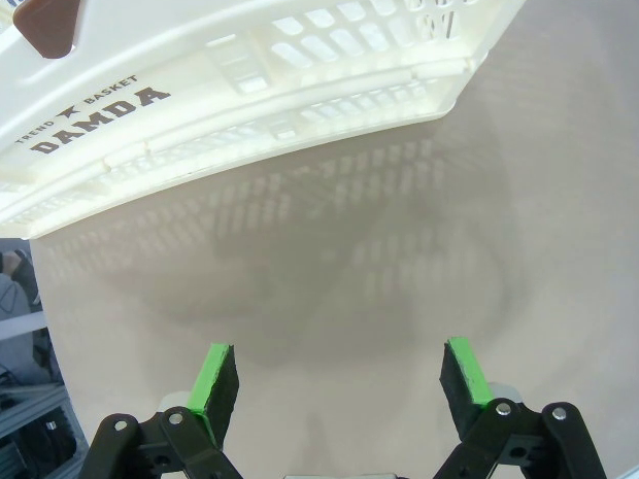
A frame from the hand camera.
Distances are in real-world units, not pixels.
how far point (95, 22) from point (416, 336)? Around 245 millimeters.
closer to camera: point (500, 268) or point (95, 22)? Point (95, 22).
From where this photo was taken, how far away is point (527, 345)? Around 236 millimeters.
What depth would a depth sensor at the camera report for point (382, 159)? Around 246 millimeters.
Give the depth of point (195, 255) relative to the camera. Around 259 millimeters.
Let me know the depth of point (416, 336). Around 244 millimeters.
